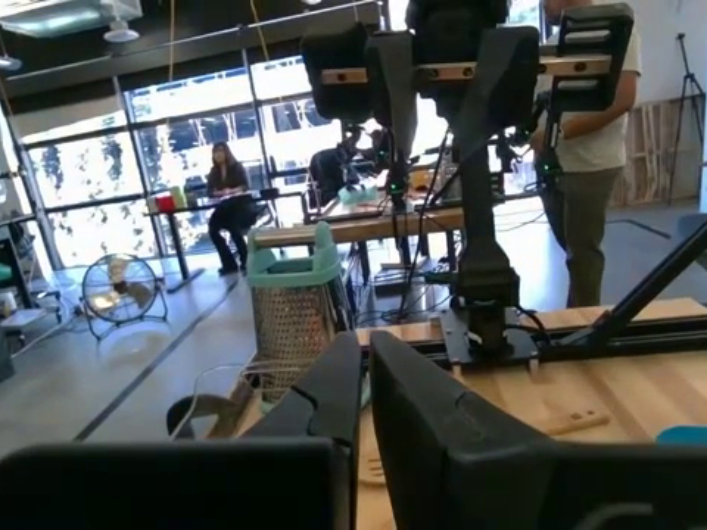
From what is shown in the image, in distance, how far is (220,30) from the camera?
4.123 metres

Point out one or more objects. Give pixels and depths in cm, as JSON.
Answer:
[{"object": "table", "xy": [645, 386], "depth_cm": 61.2}]

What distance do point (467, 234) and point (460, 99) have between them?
0.396m

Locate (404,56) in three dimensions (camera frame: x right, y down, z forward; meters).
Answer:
(0.029, -0.120, 0.278)

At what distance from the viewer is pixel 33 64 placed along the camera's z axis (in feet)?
14.047

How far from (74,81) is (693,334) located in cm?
510.5

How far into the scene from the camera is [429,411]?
0.068m

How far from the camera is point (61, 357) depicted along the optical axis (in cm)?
323.0

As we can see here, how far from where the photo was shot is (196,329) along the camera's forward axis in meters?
3.410

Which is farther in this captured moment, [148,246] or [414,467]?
[148,246]

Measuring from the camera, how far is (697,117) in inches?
156.69

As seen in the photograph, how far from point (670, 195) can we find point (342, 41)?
4.759 meters

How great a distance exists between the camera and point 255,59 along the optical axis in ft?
13.759

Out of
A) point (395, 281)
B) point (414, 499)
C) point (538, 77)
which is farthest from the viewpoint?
point (395, 281)

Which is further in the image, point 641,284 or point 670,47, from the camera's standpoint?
point 670,47

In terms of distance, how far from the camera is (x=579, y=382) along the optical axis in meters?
0.641

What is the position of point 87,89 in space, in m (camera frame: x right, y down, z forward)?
(-2.503, -1.656, 4.320)

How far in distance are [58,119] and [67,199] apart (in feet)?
2.489
